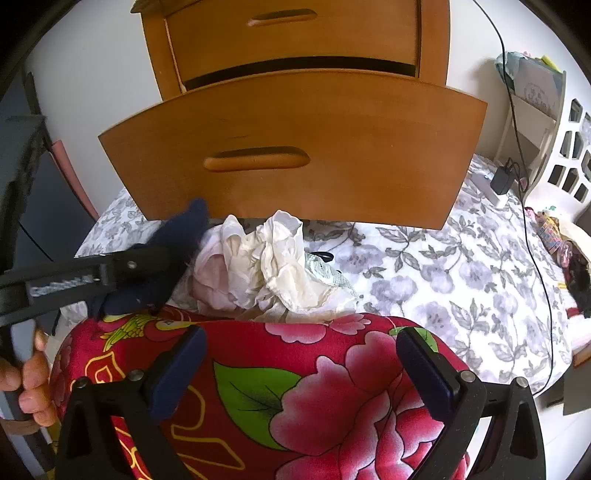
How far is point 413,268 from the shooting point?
320 mm

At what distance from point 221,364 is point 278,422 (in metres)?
0.044

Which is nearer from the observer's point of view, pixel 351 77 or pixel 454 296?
pixel 351 77

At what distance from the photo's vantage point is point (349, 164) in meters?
0.172

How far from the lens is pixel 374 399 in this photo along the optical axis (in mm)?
92

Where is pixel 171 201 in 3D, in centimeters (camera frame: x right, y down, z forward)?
(-15.2, -7.0, 23.1)

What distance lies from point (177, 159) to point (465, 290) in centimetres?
42.1

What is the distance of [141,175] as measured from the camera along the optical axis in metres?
0.199

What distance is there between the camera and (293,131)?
0.154 m

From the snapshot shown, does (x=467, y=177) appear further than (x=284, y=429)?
Yes

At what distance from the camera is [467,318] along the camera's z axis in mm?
260

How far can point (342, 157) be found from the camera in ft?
0.548

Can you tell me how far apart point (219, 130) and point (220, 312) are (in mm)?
166

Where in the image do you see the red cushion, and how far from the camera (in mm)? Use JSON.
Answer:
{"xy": [332, 387], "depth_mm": 99}

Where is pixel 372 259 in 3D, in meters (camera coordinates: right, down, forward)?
(0.112, -0.002, 0.337)

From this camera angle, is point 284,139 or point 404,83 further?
point 284,139

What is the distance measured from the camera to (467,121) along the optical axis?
4.38 inches

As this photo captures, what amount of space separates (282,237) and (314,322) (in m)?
0.082
